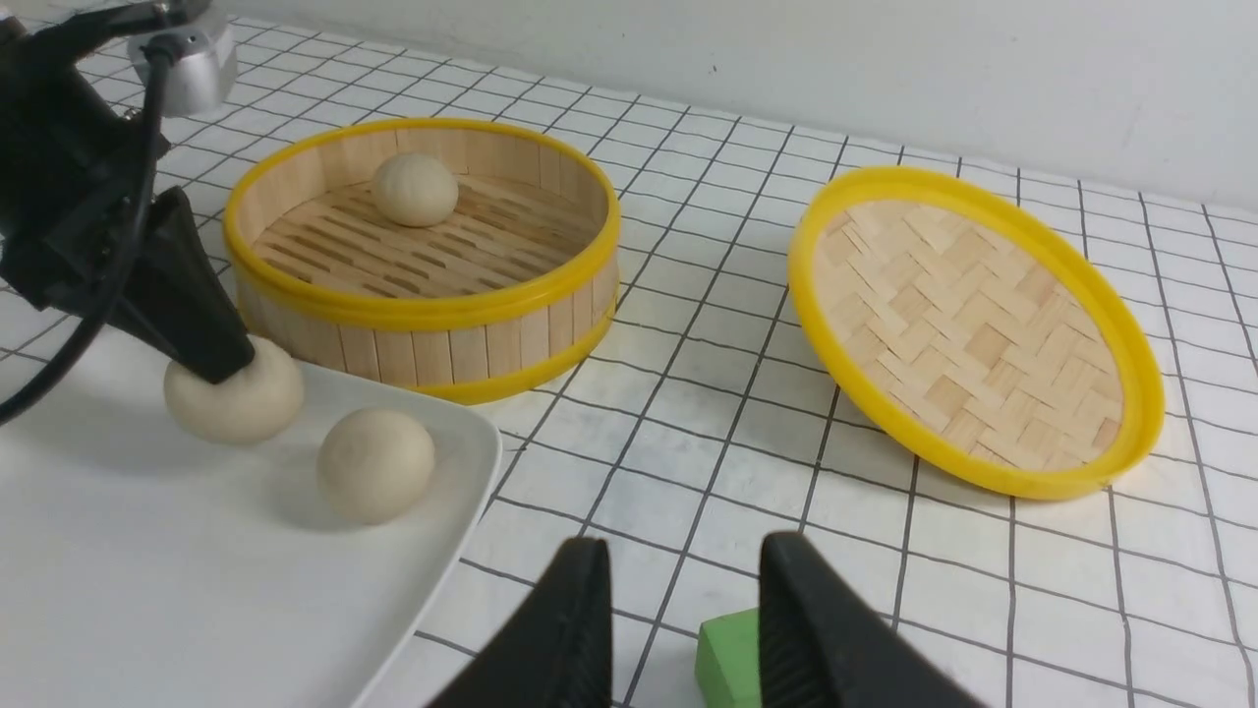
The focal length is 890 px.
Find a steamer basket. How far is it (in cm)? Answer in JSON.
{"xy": [422, 313], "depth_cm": 43.9}
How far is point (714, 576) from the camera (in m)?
0.397
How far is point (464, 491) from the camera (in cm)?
41.0
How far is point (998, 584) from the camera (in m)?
0.403
